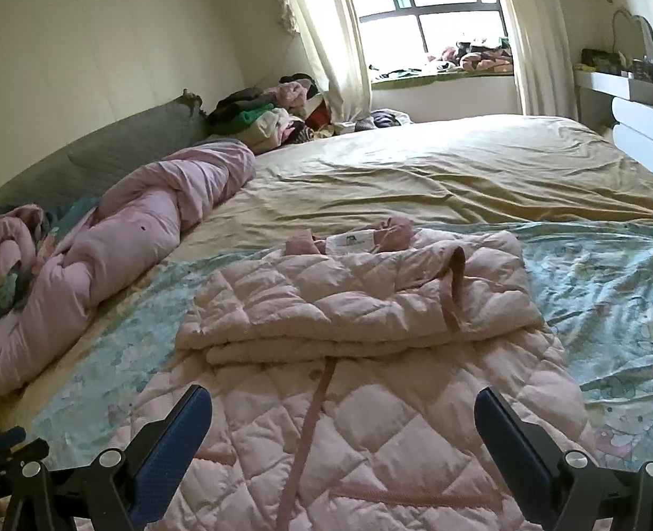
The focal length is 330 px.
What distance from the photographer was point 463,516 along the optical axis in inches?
6.90

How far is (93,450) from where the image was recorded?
357mm

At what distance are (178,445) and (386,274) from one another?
14.05 inches

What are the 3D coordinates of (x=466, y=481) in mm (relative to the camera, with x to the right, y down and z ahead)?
(113, 173, 202)

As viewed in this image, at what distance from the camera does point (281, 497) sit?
230 millimetres

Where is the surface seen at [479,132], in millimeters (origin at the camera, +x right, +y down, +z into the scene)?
(612, -563, 1156)

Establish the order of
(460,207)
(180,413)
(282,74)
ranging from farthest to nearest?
(282,74) > (460,207) > (180,413)

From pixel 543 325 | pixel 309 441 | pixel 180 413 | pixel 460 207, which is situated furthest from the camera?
pixel 460 207

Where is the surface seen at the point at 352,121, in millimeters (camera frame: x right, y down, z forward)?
(198, -1170, 2449)

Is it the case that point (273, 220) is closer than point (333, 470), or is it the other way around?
point (333, 470)

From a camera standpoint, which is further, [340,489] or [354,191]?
[354,191]

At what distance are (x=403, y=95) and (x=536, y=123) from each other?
1612mm

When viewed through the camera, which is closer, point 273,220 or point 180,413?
point 180,413

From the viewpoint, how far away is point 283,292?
0.432 m

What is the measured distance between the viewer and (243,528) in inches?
8.13

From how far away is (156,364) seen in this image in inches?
20.16

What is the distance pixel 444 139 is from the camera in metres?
1.155

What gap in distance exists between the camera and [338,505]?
0.213 metres

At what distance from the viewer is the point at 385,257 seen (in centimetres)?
43.4

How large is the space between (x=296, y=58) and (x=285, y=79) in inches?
9.85

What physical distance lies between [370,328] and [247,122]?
75.87 inches

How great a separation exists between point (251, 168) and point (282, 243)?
752mm

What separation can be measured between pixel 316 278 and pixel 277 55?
2888mm
